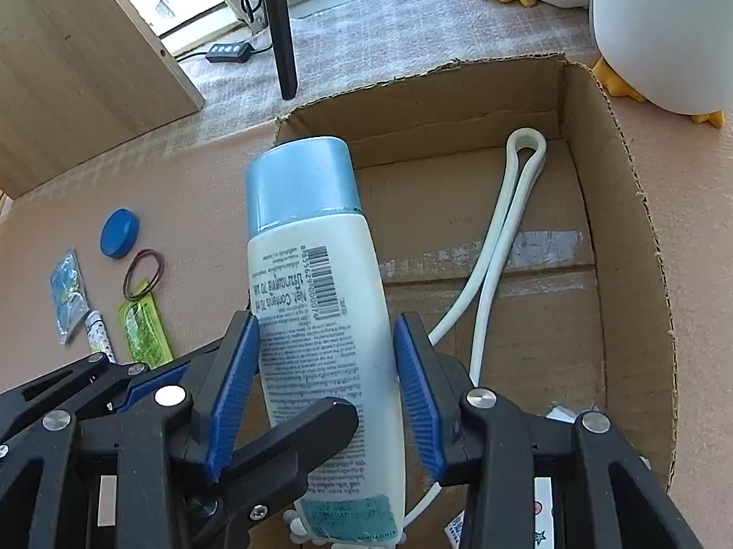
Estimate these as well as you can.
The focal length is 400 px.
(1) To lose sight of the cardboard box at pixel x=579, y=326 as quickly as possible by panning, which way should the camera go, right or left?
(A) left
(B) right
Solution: (A) left
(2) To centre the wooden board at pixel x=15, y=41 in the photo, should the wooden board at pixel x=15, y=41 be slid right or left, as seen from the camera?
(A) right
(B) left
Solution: (A) right
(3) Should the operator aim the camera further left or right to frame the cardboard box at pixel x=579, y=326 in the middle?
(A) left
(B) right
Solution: (B) right
